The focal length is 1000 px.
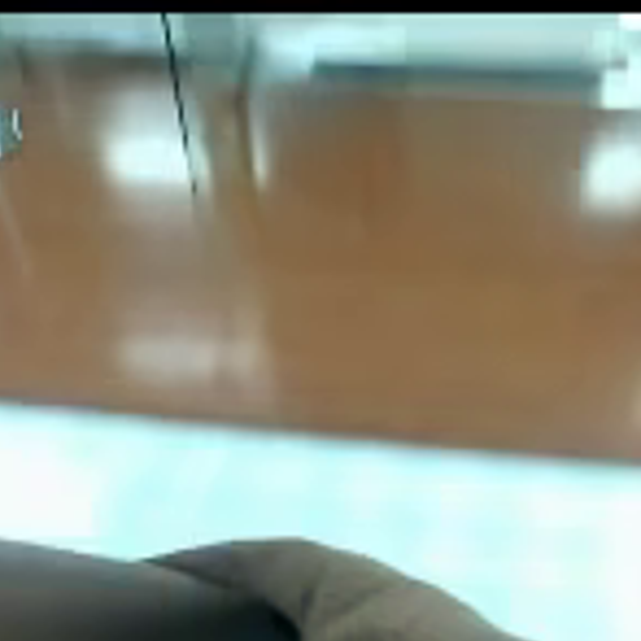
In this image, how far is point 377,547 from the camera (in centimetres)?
81.0

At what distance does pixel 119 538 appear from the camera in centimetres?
82.6

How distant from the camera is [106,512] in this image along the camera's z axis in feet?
2.78

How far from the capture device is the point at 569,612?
2.474 feet

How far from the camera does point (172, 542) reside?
2.696 ft

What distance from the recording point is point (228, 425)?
94.0 centimetres

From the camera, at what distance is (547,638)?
0.74 meters
